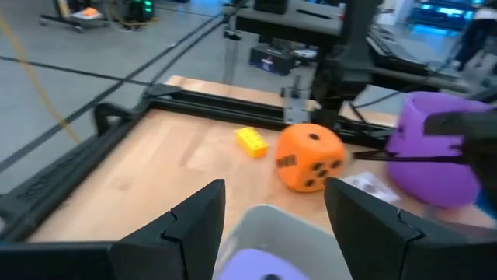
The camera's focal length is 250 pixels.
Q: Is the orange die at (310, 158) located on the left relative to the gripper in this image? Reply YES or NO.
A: NO
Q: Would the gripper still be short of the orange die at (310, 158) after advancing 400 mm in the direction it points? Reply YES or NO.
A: NO
